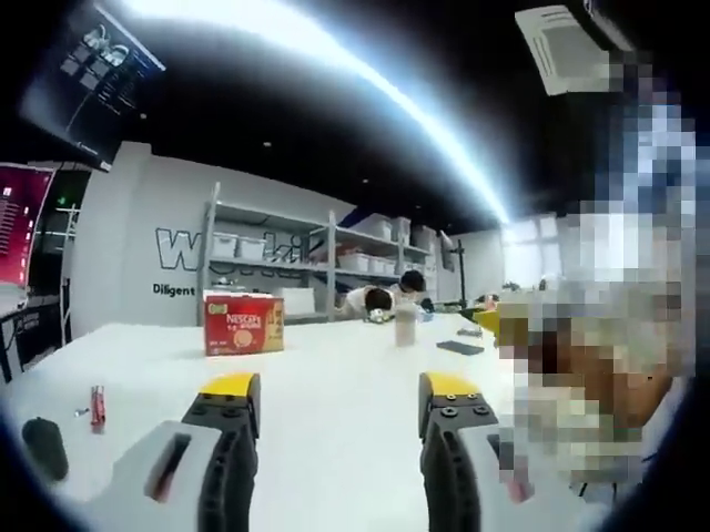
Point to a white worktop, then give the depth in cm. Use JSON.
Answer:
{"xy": [333, 377], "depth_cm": 46.6}

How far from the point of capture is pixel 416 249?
426.4 cm

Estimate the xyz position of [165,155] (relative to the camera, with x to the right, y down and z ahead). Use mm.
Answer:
(-2232, -1381, 1998)

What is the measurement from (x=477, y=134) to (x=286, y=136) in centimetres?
219.0

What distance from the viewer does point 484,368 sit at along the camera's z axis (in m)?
0.434

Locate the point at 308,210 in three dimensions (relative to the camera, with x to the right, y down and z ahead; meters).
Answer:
(-0.569, -0.872, 3.463)

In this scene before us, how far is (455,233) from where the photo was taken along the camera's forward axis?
17.932ft

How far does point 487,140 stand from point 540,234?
3367 mm

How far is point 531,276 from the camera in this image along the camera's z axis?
4012 millimetres

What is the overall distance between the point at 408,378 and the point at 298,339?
1.766 feet

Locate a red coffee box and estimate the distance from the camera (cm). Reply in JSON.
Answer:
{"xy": [243, 323], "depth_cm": 59.2}

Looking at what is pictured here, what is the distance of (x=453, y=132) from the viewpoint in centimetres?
211.7

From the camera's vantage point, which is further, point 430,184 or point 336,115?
point 430,184

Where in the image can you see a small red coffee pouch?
[97,407]

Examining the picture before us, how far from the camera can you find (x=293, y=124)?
82.16 inches

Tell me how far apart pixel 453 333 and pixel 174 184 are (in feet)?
10.039

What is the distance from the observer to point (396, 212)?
441.2 centimetres

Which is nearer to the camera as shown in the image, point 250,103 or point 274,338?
point 274,338

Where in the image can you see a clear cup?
[406, 324]

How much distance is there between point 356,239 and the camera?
3.543 metres

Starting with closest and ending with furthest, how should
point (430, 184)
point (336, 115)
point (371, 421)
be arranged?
1. point (371, 421)
2. point (336, 115)
3. point (430, 184)
